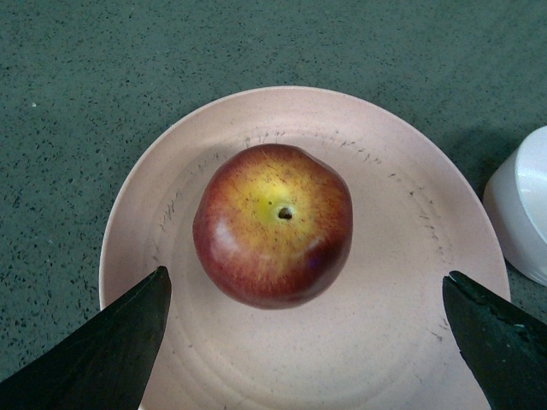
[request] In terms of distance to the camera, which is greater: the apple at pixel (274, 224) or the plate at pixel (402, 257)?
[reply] The plate
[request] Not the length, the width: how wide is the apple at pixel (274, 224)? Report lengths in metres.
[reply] About 0.068 m
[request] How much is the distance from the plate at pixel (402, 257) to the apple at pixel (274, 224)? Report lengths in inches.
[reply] About 4.5 in
